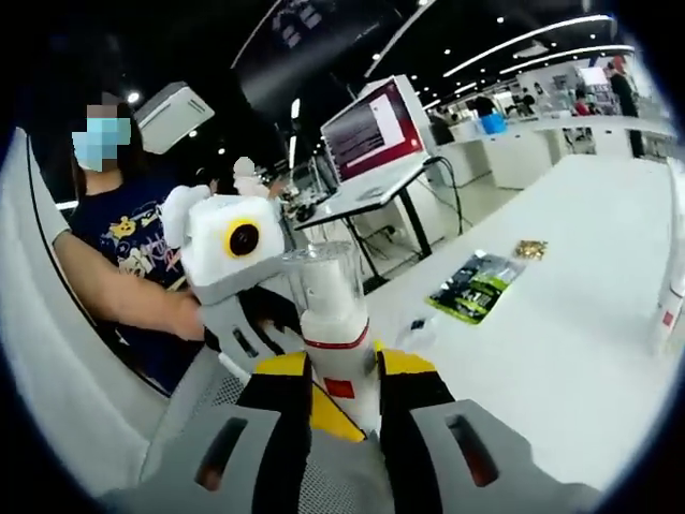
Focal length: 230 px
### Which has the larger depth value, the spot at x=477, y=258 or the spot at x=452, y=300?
the spot at x=477, y=258

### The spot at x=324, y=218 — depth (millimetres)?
518 mm

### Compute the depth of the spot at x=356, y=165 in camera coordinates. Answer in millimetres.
669 mm

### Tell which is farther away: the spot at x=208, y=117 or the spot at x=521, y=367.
the spot at x=208, y=117

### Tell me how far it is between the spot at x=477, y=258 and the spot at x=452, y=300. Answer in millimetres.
118 mm

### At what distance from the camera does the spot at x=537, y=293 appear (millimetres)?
227 mm

